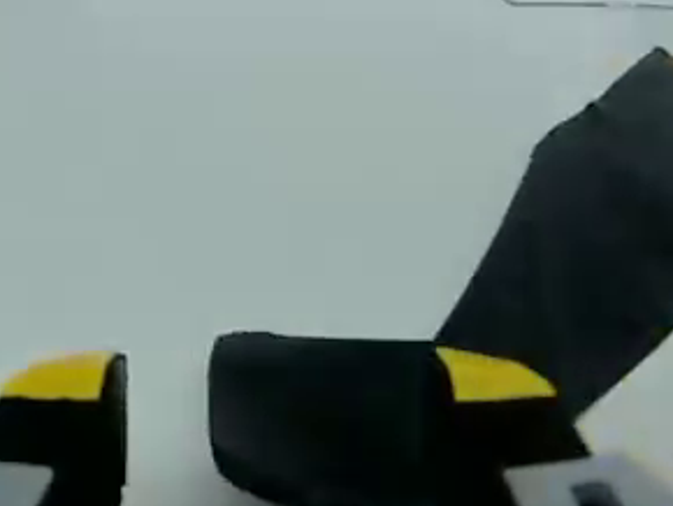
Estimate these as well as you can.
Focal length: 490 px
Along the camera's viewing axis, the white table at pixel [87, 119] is 288 millimetres out.
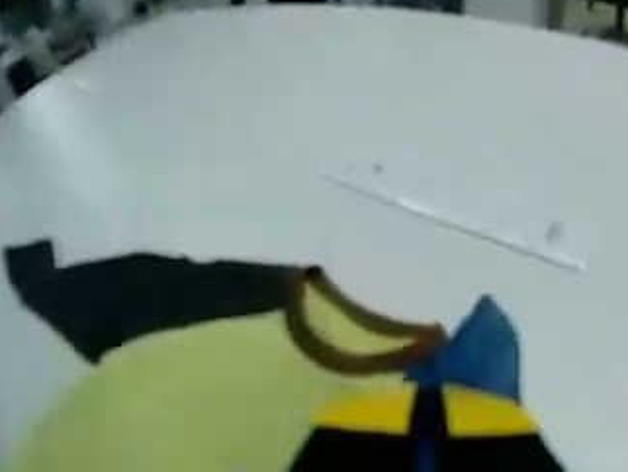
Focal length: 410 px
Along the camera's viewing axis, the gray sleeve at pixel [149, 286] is 397 millimetres out.
